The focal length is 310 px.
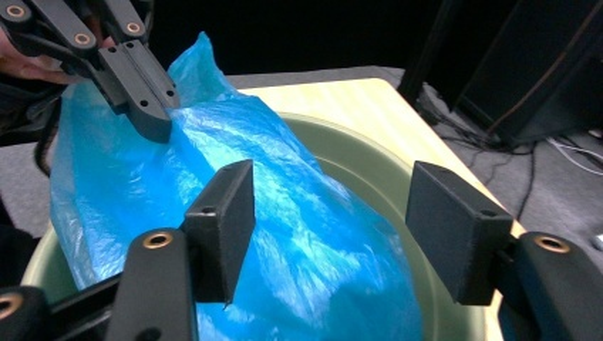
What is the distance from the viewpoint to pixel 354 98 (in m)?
0.623

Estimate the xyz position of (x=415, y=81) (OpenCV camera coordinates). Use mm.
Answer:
(569, -437, 1523)

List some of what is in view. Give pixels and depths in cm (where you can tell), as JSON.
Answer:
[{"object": "bag", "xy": [299, 235]}, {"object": "bin", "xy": [370, 176], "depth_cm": 22.9}]

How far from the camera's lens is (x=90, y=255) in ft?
0.436

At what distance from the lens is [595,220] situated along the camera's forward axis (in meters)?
1.298

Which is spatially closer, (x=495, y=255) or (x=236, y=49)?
(x=495, y=255)

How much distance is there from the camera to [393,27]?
1.392 meters

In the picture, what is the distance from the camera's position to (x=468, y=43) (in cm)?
130.2

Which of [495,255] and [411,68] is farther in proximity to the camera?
[411,68]

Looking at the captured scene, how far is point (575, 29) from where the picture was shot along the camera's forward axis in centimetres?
105.6

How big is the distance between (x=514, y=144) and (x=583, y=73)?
0.374 m

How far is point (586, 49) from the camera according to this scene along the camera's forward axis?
43.25 inches

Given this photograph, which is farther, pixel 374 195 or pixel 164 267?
pixel 374 195

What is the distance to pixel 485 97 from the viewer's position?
1.397 m

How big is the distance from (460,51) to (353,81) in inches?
37.69

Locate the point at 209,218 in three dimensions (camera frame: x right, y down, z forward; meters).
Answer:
(-0.019, 0.010, 0.065)

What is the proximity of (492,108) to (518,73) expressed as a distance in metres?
0.192
